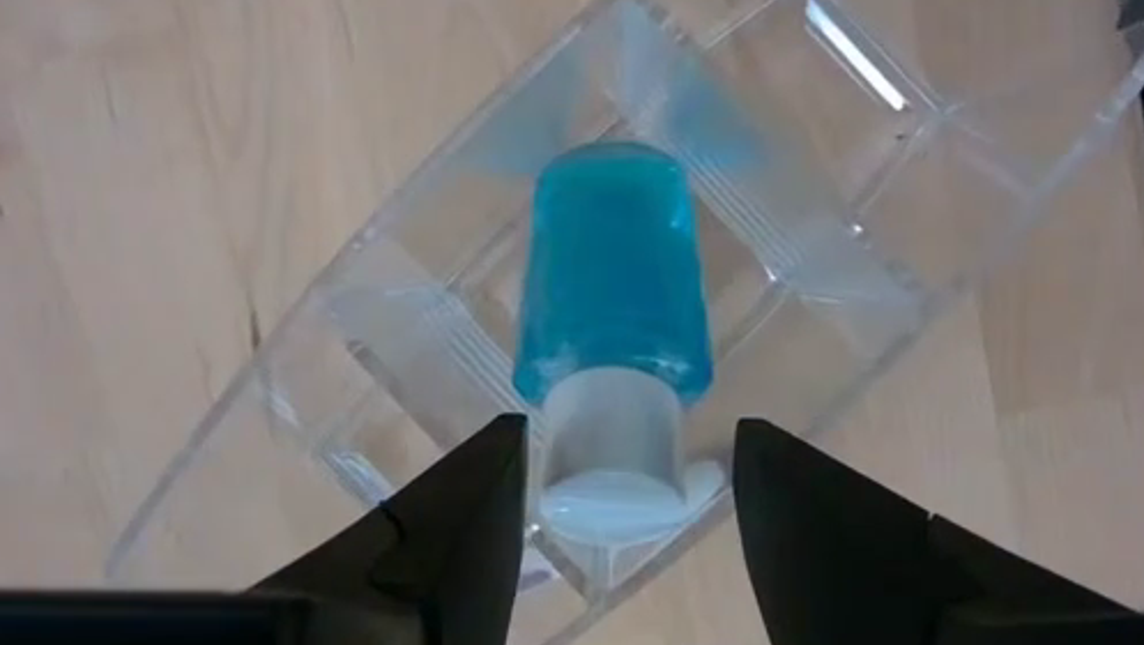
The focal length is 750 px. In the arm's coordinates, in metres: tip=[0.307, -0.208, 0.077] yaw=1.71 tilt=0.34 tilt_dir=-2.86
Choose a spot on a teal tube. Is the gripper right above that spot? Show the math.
Teal tube: pixel (608, 291)
Going straight down, the gripper lands at: (628, 448)
Gap right in the image ≈ -0.003 m
Gap up in the image ≈ 0.024 m
Image right, in the arm's axes = (cos(yaw), sin(yaw)) = (cos(1.71), sin(1.71)) = (-0.139, 0.990)
Image up, in the arm's axes = (-sin(yaw), cos(yaw)) = (-0.990, -0.139)
Move = gap right * image right + gap up * image up = -0.003 * (-0.139, 0.990) + 0.024 * (-0.990, -0.139) = (-0.023, -0.006) m
Target = tip + move = (0.307, -0.208) + (-0.023, -0.006) = (0.284, -0.214) m
Length of the move = sqrt((-0.023)^2 + (-0.006)^2) = 0.024 m
Lined up (within 0.02 m)? 0.024 >= 0.02, so no
